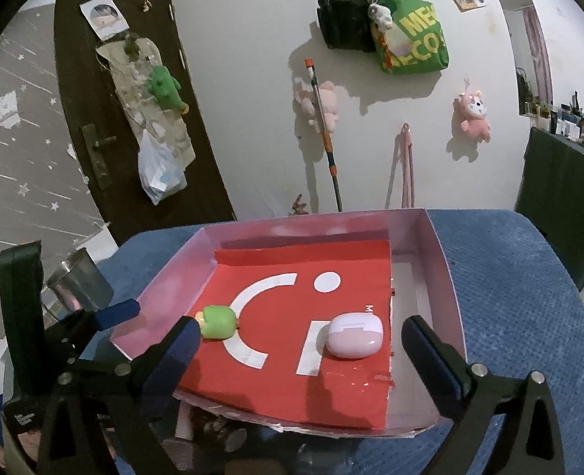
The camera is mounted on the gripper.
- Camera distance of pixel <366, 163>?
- 1171 mm
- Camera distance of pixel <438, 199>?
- 1158 mm
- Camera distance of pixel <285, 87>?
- 1050 mm
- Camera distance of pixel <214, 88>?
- 1117 mm
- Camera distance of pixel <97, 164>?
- 650 mm
